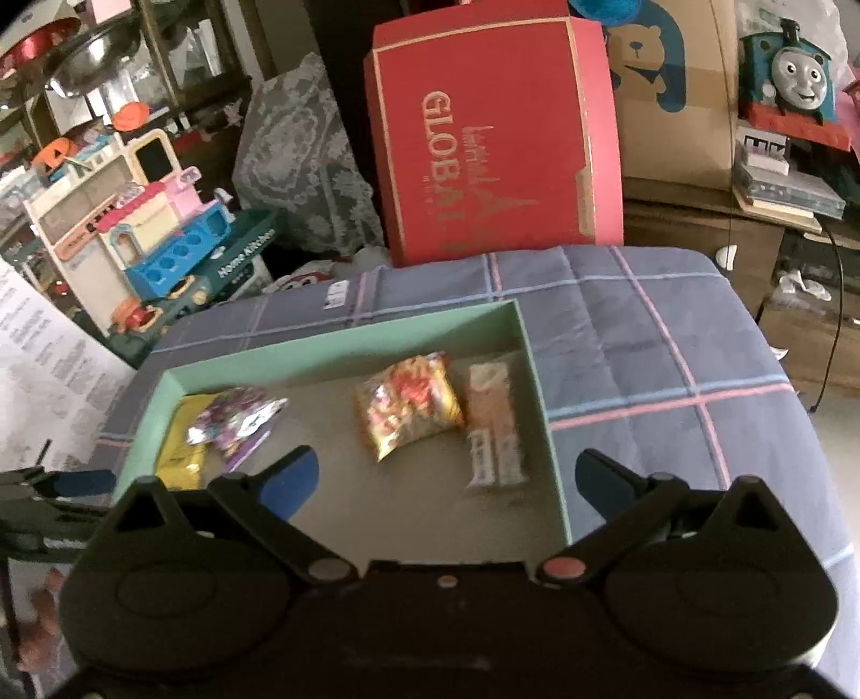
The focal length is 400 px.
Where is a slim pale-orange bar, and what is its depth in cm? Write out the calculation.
Location: (492, 425)
Edges: (467, 425), (516, 422)
Apparent size = sqrt((516 - 467)**2 + (425 - 422)**2) = 49 px
Actual size ~ 3.4 cm
Distance = focal length * actual size / apparent size = 400 * 3.4 / 49 = 27.8 cm
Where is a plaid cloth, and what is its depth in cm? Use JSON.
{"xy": [672, 350], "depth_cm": 31.6}
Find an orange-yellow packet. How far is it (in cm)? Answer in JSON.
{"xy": [411, 406], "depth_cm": 28.4}
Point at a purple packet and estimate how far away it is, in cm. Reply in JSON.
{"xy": [239, 422], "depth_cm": 31.2}
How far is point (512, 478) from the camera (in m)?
0.242
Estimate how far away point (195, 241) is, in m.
0.805
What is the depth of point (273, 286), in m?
0.846
